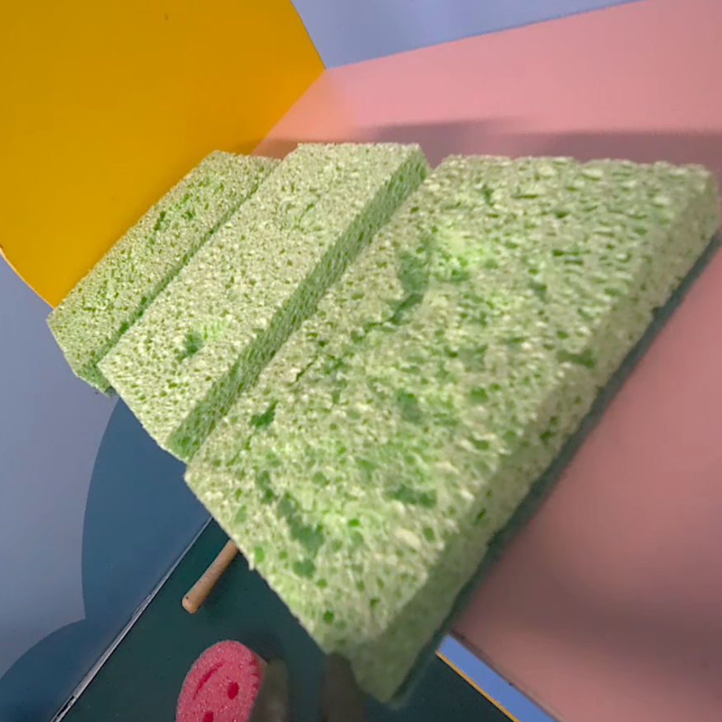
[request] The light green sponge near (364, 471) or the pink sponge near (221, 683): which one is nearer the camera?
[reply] The light green sponge.
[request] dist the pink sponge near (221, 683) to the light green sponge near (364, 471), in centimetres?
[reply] 53.6 centimetres.
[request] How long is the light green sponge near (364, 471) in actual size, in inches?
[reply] 4.5 inches.
